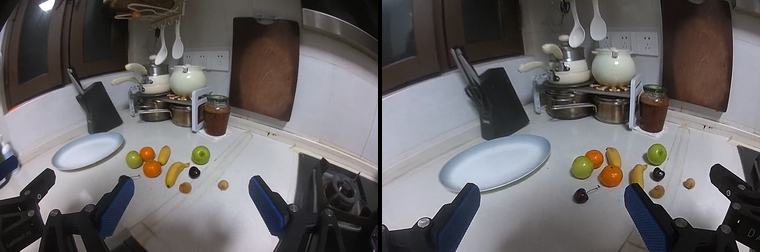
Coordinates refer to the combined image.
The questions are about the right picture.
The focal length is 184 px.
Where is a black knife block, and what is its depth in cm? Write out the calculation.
Location: (502, 104)
Opposite edges: (478, 111), (516, 94)
Apparent size = √((516 - 478)² + (111 - 94)²) = 42 px
True size ≈ 13.9 cm
Depth = focal length · true size / apparent size = 184 · 13.9 / 42 = 60.9 cm
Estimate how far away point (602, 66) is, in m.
0.562
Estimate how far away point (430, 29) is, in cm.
41.7
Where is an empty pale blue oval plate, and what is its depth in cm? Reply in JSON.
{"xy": [494, 162], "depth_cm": 47.6}
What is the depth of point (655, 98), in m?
0.489
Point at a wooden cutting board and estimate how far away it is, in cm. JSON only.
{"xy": [696, 50], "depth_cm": 41.4}
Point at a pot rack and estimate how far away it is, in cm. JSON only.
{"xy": [583, 91], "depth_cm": 59.9}
